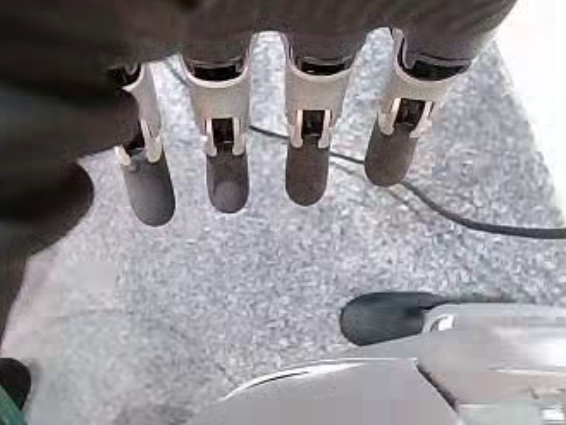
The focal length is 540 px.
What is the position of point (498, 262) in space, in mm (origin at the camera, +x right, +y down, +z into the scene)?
(230, 56, 599)

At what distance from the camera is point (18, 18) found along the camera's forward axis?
0.04m

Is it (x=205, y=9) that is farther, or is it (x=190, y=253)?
(x=190, y=253)

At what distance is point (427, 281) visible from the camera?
2.022 feet

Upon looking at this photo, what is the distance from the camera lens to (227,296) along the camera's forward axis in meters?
0.68

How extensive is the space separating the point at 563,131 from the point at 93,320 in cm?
60.5

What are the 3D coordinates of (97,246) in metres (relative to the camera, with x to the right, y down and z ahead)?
(-0.253, 0.047, 0.741)

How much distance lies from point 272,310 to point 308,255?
0.08 m

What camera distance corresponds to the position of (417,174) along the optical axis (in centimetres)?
64.0

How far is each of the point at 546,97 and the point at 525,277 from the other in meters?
0.19

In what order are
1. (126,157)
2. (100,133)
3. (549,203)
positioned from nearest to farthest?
(100,133) < (126,157) < (549,203)

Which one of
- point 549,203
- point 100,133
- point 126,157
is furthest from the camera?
point 549,203

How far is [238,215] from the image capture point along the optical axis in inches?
27.10

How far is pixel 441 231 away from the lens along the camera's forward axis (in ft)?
2.04

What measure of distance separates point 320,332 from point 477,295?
0.585 ft

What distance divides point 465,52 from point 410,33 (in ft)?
0.09

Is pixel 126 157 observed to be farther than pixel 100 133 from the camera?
Yes

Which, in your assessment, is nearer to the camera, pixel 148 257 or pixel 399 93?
pixel 399 93

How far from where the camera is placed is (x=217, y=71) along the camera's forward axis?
0.12m

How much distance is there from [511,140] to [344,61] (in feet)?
1.80

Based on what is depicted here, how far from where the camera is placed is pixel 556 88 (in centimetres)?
62.0

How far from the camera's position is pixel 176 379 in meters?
0.69

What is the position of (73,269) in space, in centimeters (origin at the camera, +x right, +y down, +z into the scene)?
(-29.1, 7.9, 74.9)
